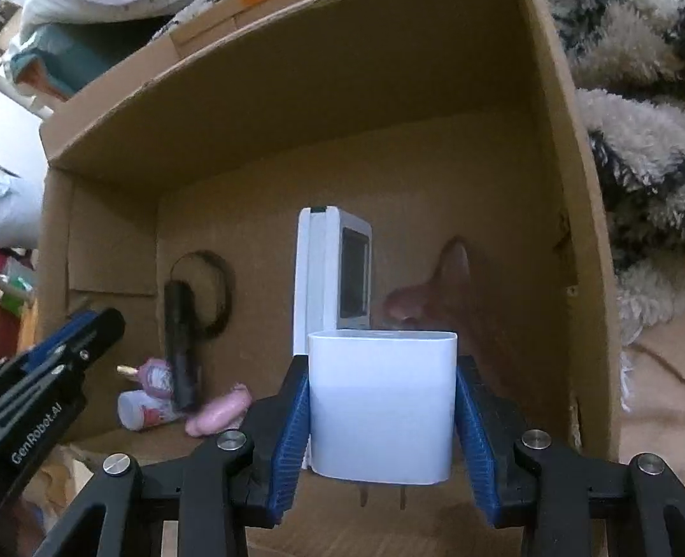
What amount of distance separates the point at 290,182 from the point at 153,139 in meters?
0.09

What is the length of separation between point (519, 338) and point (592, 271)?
9.4cm

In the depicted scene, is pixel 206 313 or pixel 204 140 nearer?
pixel 204 140

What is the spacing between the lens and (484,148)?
0.589ft

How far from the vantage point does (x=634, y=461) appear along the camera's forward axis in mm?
59

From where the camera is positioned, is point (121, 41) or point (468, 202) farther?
point (121, 41)

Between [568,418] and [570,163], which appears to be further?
[568,418]

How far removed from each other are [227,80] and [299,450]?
0.15m

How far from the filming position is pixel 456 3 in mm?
104

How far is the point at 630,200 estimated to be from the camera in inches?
5.05

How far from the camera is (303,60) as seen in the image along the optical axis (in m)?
0.14

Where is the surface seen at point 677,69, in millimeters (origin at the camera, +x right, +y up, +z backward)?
(153, 98, -112)

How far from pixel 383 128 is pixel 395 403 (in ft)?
0.52

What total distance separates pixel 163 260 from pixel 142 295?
0.03 m

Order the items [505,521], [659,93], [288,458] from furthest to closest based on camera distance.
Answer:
[659,93], [288,458], [505,521]

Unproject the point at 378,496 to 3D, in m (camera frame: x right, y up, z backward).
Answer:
(0.013, -0.090, -0.143)

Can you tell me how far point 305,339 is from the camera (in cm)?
16.9

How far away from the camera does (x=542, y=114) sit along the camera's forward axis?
0.436 feet

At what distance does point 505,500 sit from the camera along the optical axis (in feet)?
0.20

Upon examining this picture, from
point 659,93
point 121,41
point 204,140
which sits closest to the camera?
point 659,93

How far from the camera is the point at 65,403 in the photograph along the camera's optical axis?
11.5 cm

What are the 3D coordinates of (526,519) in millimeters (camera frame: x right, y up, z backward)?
(34, -47, -59)

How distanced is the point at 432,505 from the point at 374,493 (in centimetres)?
2.7
